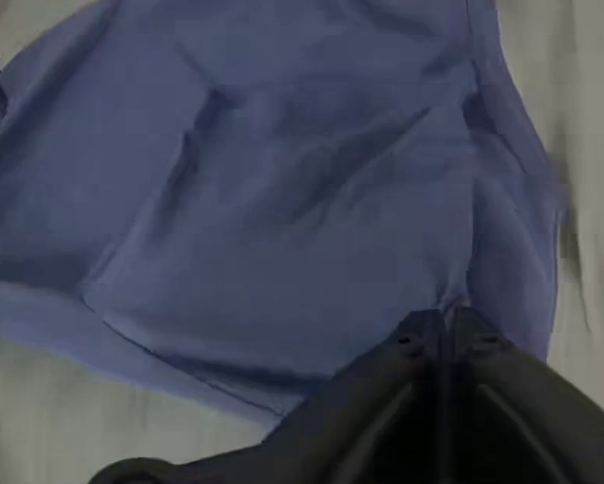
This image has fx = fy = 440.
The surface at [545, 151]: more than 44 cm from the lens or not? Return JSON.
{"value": false}
